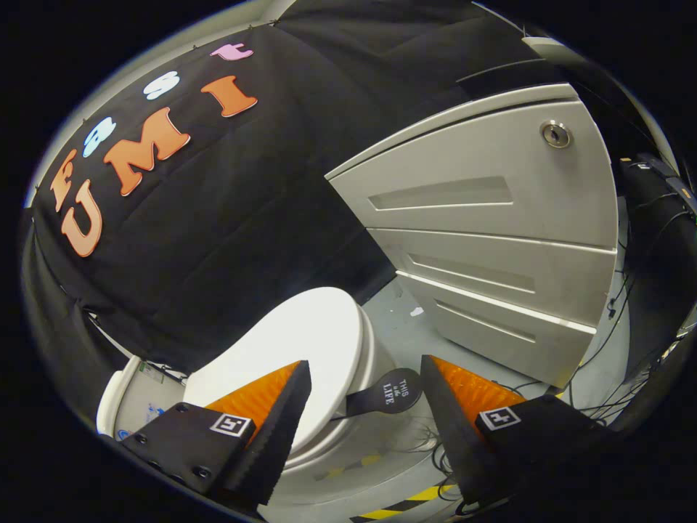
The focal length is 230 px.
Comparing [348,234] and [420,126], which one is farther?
[348,234]

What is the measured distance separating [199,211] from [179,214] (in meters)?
0.095

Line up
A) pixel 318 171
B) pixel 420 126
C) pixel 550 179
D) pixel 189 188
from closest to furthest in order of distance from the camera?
pixel 550 179, pixel 420 126, pixel 189 188, pixel 318 171

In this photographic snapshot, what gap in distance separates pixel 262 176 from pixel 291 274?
533 millimetres

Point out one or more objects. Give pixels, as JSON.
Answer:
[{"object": "pale floor", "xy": [401, 312]}, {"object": "cistern", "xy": [116, 396]}, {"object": "grey drawer cabinet", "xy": [494, 240]}]

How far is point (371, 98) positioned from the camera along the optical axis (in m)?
0.885

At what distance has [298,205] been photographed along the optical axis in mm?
985

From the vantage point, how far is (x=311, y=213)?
1.024 metres

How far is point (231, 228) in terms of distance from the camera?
0.896 meters

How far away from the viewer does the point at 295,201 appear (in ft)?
3.194

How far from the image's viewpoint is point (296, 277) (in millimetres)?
1112

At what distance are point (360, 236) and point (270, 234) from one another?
444mm

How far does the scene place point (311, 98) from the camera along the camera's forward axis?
2.582 feet

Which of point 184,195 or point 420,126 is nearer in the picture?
point 420,126

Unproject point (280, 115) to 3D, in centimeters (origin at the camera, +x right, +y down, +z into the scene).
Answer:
(-30.2, -71.1, 77.8)

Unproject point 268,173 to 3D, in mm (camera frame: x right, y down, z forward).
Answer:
(-339, -417, 873)

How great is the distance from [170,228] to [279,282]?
0.598m

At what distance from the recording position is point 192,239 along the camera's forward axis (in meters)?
0.830
